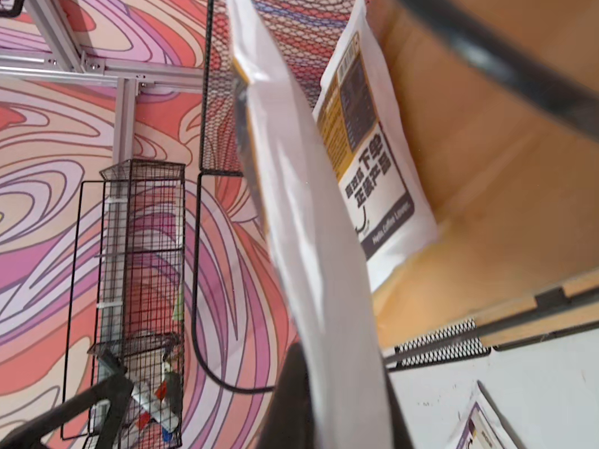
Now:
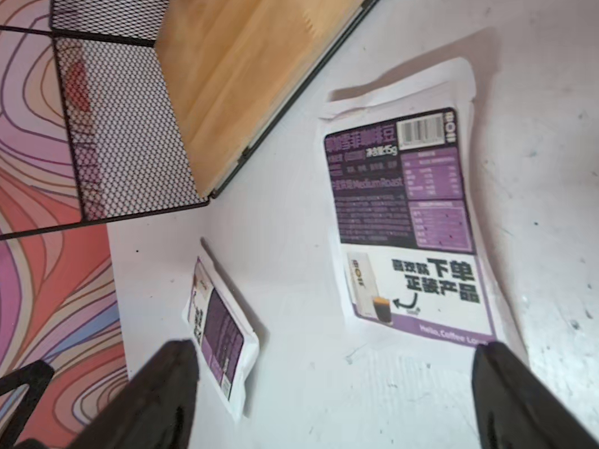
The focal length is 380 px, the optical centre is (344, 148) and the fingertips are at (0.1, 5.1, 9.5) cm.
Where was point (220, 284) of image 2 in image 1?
[511, 448]
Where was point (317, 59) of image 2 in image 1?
out of view
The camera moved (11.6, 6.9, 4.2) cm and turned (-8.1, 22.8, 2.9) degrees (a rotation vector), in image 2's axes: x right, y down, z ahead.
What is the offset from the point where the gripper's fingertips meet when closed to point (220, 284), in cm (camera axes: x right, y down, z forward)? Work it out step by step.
In image 1: (511, 448)
Lens distortion: small
Corrected for the turn = (511, 448) rotated by (8.1, -22.8, -2.9) degrees = (354, 345)
Shift in x = 354 - 220 = 134 px
Pixels from centre = 354 - 344 = 10 px
Depth = (focal length × move right - pixels from centre × move ahead) / shift = (380 × 11.6 - 10 × 4.2) / 134 = (4408 - 42) / 134 = 4366 / 134 = 32.6 cm
Right of the camera ≈ -10.6 cm
Down from the camera ≈ 10.9 cm
From the fingertips = (right, down, depth) - fingertips = (-10.6, 10.9, 32.6) - (0.1, 5.1, 9.5) = (-10.7, 5.8, 23.1) cm
If I closed now, would that point be between the fingertips? no
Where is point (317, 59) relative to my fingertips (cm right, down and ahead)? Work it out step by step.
In image 1: out of view, so can't triangulate
Depth by eye ≈ 21.3 cm
Right of the camera ≈ -1.5 cm
Down from the camera ≈ -4.7 cm
From the fingertips = (right, down, depth) - fingertips = (-1.5, -4.7, 21.3) - (0.1, 5.1, 9.5) = (-1.6, -9.8, 11.8) cm
If I closed now, would that point be between the fingertips? no
